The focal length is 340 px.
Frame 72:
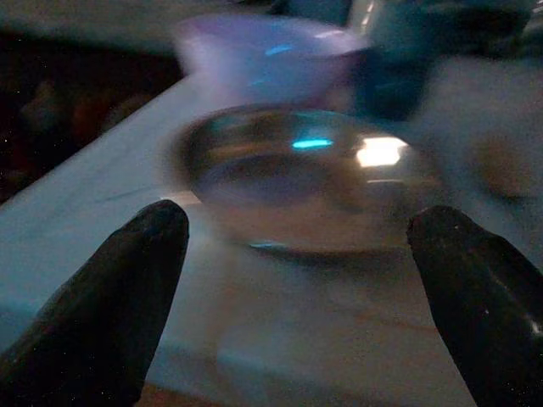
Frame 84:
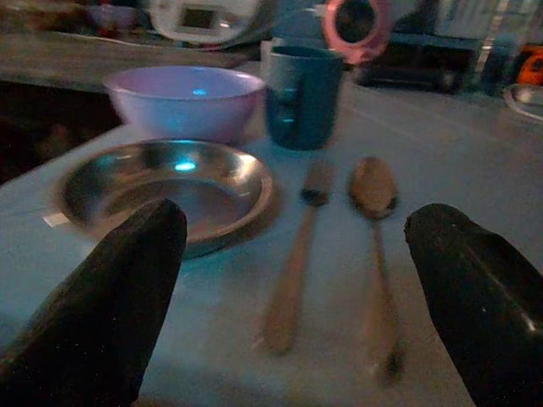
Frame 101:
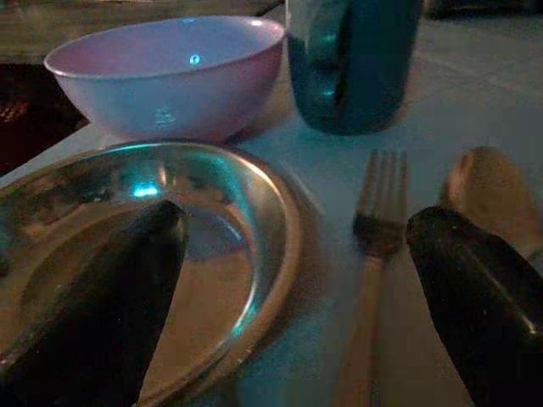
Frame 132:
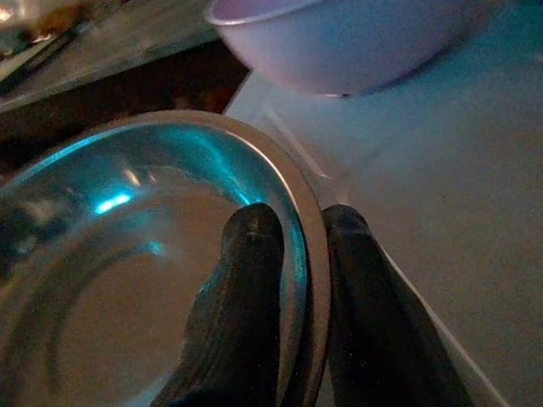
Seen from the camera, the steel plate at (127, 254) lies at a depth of 152 mm.
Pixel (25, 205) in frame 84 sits 233 mm from the camera.
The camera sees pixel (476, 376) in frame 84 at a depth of 70 mm.
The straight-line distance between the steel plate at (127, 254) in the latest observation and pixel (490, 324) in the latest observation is 137 mm.
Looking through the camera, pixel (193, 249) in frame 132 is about 143 mm away.
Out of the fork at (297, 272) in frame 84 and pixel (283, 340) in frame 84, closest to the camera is pixel (283, 340) in frame 84.
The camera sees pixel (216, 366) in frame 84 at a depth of 137 mm.
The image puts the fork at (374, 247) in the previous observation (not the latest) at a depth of 142 mm.
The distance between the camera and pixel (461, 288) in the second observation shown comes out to 72 mm.
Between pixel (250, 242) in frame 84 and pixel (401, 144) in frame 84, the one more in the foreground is pixel (250, 242) in frame 84.
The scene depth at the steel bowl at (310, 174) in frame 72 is 208 mm.
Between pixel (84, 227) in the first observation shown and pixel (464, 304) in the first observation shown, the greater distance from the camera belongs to pixel (84, 227) in the first observation shown.
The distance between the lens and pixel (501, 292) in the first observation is 62 mm.
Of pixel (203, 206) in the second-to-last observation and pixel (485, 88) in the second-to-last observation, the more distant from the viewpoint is pixel (485, 88) in the second-to-last observation.
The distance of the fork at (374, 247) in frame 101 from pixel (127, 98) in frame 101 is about 132 mm.
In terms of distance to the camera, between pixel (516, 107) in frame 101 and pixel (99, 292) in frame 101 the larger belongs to pixel (516, 107) in frame 101.
